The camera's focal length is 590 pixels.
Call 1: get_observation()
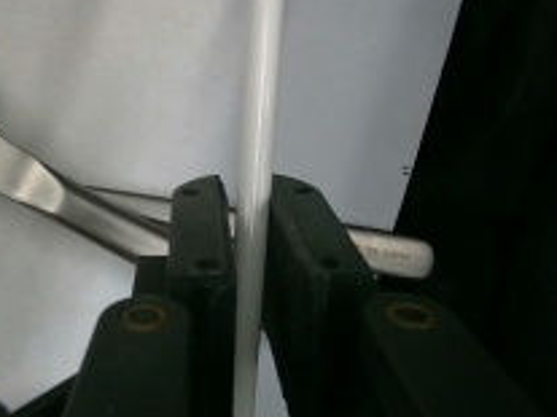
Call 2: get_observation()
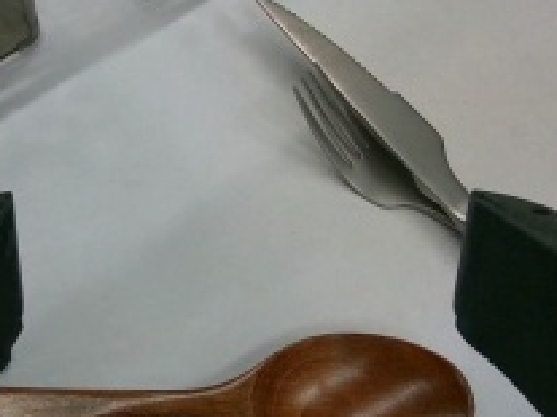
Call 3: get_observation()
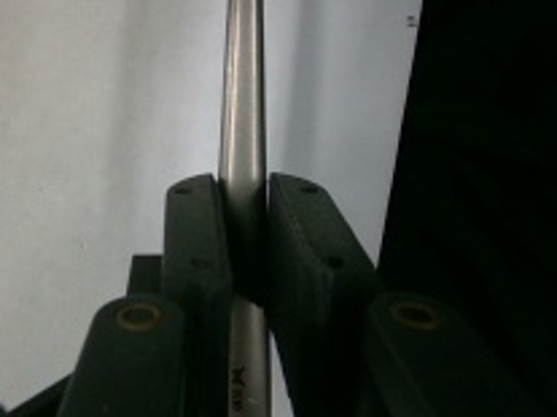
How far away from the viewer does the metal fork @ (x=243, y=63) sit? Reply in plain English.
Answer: Estimated at 9.2 centimetres.
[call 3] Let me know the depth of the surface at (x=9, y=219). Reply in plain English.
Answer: Approximately 15.0 centimetres.
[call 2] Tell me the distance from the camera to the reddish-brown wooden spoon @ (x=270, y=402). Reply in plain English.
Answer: It's about 18.0 centimetres away.
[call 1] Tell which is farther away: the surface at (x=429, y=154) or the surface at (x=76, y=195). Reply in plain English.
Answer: The surface at (x=429, y=154) is further away.
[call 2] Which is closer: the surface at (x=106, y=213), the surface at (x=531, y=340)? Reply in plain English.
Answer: It's the surface at (x=531, y=340).
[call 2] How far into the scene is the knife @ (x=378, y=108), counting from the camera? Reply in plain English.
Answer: Maybe 23.0 centimetres.
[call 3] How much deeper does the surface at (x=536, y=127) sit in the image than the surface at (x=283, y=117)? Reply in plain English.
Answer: The surface at (x=536, y=127) sits 5.6 centimetres further back.
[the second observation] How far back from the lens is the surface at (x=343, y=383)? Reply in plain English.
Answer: Maybe 18.6 centimetres.
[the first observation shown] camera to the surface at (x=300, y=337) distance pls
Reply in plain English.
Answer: Roughly 8.2 centimetres.
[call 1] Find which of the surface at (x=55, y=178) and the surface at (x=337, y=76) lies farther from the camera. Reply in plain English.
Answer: The surface at (x=337, y=76) is deeper.
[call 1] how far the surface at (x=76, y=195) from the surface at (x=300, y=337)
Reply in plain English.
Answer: Somewhere around 7.8 centimetres.
